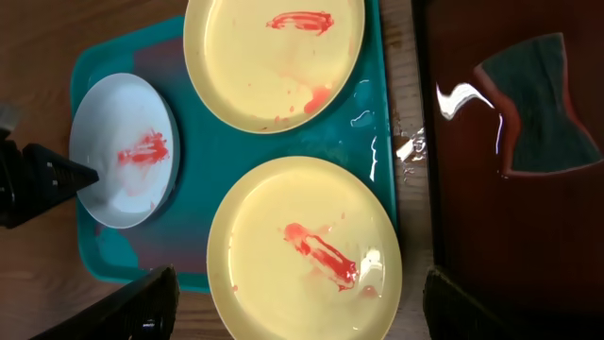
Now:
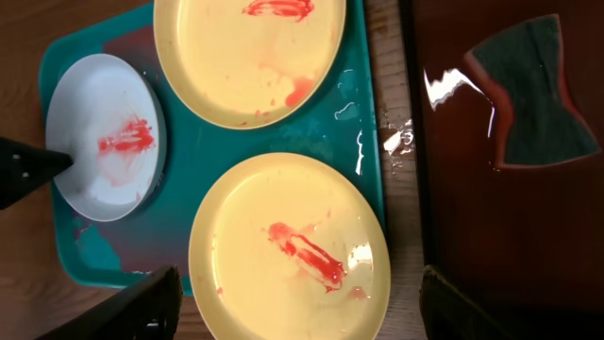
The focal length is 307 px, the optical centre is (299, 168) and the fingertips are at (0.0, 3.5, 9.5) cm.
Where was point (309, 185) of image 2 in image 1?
[324, 188]
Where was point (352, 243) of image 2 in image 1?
[365, 244]
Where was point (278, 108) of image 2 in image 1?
[297, 114]
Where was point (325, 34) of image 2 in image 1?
[343, 47]
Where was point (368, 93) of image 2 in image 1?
[383, 102]
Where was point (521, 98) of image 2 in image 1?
[527, 110]
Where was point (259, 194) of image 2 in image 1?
[276, 195]
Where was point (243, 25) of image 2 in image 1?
[267, 38]
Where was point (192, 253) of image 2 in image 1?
[210, 251]
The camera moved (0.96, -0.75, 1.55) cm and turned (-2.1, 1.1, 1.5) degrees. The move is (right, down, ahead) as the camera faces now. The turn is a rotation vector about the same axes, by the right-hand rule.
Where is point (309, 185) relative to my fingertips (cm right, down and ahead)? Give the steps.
In image 1: (324, 188)
Lens distortion: small
With the camera's turn undone = (324, 188) rotated by (2.1, -1.1, -1.5) degrees = (318, 176)
Parallax in x = 318 - 309 = 9 px, too small to triangulate
Estimated depth ≈ 26.4 cm
Right of the camera = (x - centre x) · depth / focal length = (309 - 299) · 26.4 / 307 = 0.9 cm
Down from the camera = (y - centre y) · depth / focal length = (185 - 168) · 26.4 / 307 = 1.5 cm
From the fingertips = (right, down, depth) - fingertips = (0.9, 1.5, 26.4) - (0.0, 3.5, 9.5) = (0.9, -2.0, 16.9) cm
Is that point where the fingertips would close? no
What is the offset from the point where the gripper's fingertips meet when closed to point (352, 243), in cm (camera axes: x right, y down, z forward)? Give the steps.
In image 1: (365, 244)
Lens distortion: small
With the camera's turn undone = (365, 244) rotated by (2.1, -1.1, -1.5) degrees = (360, 230)
Parallax in y = 230 - 243 = -13 px
Pixels from centre = 230 - 168 = 62 px
Depth = (focal length · move down - pixels from centre · move ahead) / parallax = (307 · (-0.75) - 62 · 1.55) / (-13) = (-230.25 - 96.1) / (-13) = -326.35 / (-13) = 25.1 cm
Right of the camera = (x - centre x) · depth / focal length = (352 - 299) · 25.1 / 307 = 4.3 cm
Down from the camera = (y - centre y) · depth / focal length = (243 - 168) · 25.1 / 307 = 6.1 cm
From the fingertips = (right, down, depth) - fingertips = (4.3, 6.1, 25.1) - (0.0, 3.5, 9.5) = (4.3, 2.6, 15.6) cm
Is that point where the fingertips would close? no
